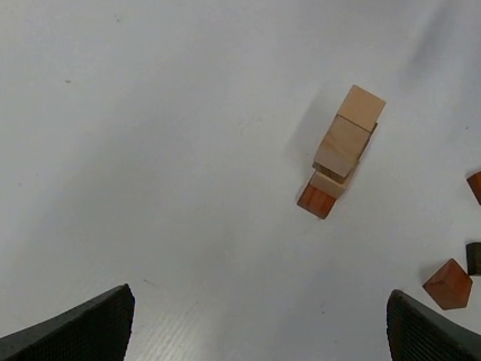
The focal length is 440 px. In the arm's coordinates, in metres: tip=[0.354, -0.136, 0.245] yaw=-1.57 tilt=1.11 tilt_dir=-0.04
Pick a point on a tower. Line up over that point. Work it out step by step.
Tower: at (343, 147)
Where the gripper would land: (248, 327)
Error right in the image ≈ 0.066 m
Error up in the image ≈ 0.129 m
Image right, in the arm's axes = (cos(yaw), sin(yaw)) = (cos(-1.57), sin(-1.57)) = (0.001, -1.000)
Image up, in the arm's axes = (-sin(yaw), cos(yaw)) = (1.000, 0.001)
Move = error right × image right + error up × image up = 0.066 × (0.001, -1.000) + 0.129 × (1.000, 0.001) = (0.129, -0.066) m
New position = tip + move = (0.354, -0.136) + (0.129, -0.066) = (0.483, -0.202) m
Length of the move = √(0.129² + (-0.066)²) = 0.145 m
Lined up already (within 0.02 m)? 0.145 ≥ 0.02, so no
